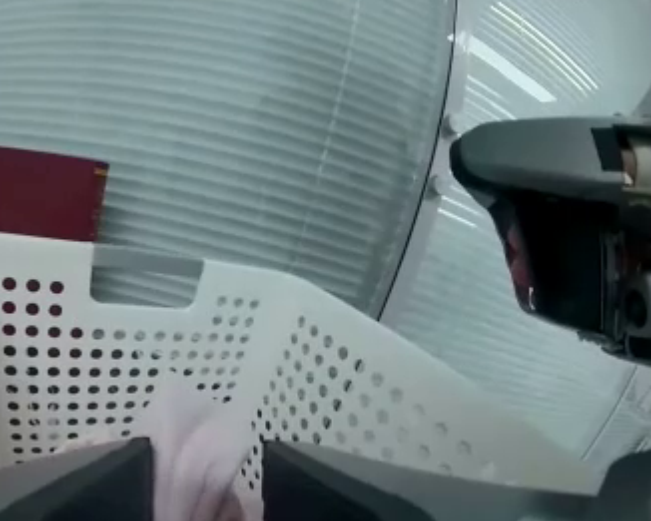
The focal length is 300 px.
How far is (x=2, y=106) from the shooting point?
0.284 metres

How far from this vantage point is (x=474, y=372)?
0.659 m

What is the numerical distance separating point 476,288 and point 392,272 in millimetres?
196

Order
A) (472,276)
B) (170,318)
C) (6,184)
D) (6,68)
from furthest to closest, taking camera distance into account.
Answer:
(472,276) → (6,68) → (6,184) → (170,318)

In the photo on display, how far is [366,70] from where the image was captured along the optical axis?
1.528 feet

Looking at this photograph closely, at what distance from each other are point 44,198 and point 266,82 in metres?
0.353

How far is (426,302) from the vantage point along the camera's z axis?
576 millimetres

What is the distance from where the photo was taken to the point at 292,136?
1.475 ft

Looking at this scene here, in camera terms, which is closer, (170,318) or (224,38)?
(170,318)

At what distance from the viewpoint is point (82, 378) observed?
155mm

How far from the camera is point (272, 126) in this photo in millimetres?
437

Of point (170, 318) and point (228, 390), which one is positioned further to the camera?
point (228, 390)

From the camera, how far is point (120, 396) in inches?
7.03

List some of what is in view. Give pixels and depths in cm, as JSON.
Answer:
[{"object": "red book", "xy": [40, 192], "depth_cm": 25.7}]

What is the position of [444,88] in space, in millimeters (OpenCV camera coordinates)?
(214, -284, 508)

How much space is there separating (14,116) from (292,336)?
0.551m

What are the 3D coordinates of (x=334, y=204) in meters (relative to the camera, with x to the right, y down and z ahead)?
(0.016, -0.087, 0.489)

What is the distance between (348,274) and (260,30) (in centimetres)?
40.4
